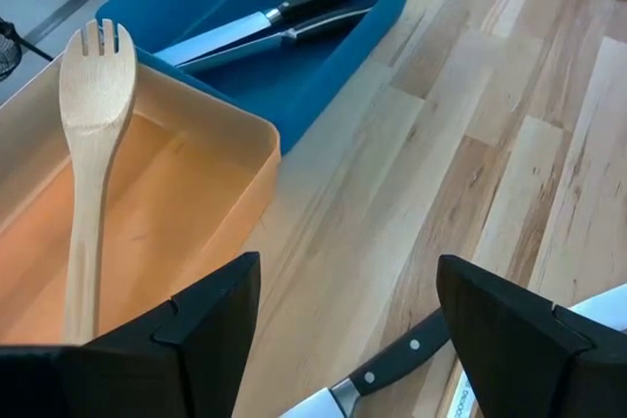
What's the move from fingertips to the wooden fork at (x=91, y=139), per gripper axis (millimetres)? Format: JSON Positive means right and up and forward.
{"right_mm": -166, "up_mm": 15, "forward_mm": 163}

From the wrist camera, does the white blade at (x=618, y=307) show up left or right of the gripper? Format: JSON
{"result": "right"}

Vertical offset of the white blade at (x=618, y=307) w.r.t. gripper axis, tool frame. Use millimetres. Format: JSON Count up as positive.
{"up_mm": -98}

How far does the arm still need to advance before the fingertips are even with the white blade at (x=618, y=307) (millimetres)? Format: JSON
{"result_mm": 130}

